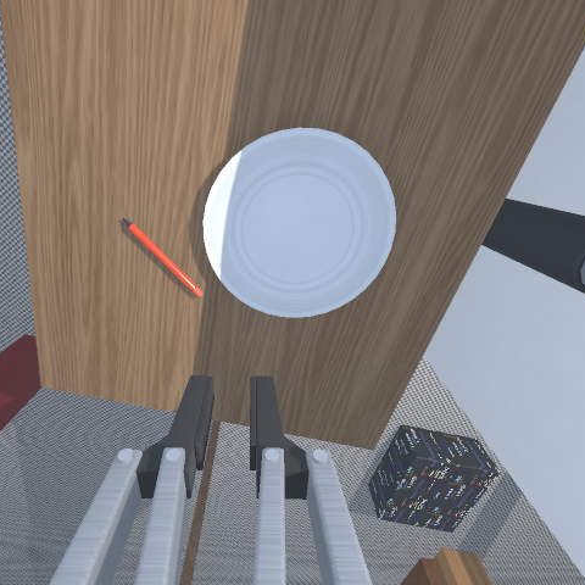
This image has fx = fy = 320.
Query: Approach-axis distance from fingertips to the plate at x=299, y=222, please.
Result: 29.6cm.
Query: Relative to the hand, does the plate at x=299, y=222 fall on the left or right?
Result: Right.
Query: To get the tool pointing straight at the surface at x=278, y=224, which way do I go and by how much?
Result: 4.1cm to the right; 1.3cm up.
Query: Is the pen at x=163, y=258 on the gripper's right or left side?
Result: Left.
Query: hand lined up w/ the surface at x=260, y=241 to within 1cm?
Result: No.
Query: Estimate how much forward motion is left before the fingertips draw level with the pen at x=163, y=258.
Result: 30.0cm.
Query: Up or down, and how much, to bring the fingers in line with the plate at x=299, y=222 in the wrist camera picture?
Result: 1.6cm up.
